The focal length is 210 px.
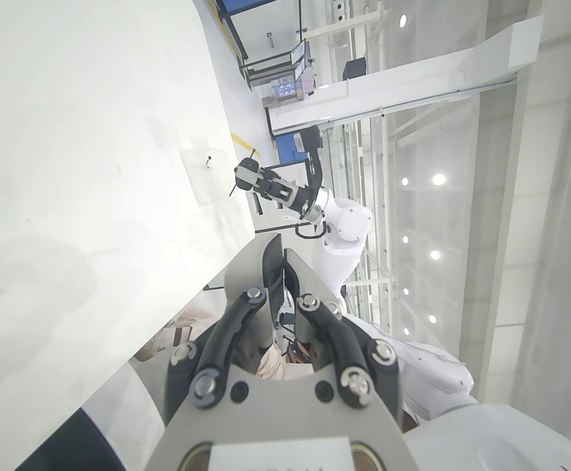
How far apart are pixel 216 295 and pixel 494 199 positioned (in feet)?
11.839

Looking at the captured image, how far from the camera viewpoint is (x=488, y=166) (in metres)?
2.593

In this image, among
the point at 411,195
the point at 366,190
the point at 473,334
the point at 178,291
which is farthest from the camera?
the point at 366,190

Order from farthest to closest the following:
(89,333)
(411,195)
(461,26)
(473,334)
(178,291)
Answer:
(411,195) > (473,334) > (461,26) > (178,291) > (89,333)

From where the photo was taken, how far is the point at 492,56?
80.04 inches

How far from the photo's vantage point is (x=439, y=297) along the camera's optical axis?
3656mm

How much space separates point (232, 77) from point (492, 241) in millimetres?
3989

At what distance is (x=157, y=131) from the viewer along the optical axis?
279mm

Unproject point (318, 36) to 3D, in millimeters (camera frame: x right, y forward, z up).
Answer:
(615, 3357, 3610)

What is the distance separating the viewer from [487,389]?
116.12 inches

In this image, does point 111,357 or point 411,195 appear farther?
point 411,195

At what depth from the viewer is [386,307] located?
5.149 m

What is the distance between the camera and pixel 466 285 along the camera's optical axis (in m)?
3.170

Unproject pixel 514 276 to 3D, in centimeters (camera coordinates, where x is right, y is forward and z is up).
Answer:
(296.6, 250.0, -33.9)

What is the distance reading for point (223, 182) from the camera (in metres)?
0.470

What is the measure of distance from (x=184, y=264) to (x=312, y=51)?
505.5 cm

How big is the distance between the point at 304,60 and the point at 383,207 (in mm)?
3232

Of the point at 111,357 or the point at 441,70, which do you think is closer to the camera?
the point at 111,357

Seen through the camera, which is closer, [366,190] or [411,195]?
[411,195]

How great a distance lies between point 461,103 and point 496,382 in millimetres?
4126

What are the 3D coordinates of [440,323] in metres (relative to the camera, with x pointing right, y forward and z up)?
(2.941, 3.708, -1.363)

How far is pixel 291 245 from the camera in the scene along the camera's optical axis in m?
1.330

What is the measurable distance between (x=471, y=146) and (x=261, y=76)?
3174 millimetres
